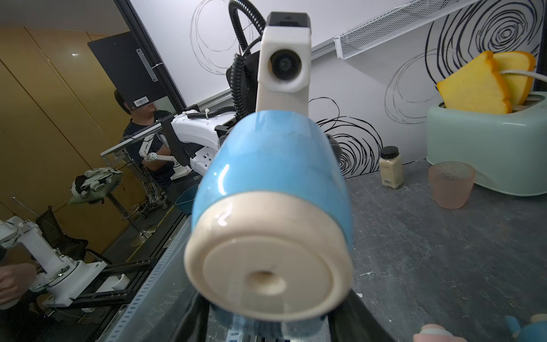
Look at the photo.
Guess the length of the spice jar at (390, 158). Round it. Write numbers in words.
eleven centimetres
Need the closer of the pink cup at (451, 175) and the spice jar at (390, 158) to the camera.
the pink cup
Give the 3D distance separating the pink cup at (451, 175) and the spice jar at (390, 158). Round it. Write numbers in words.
twelve centimetres
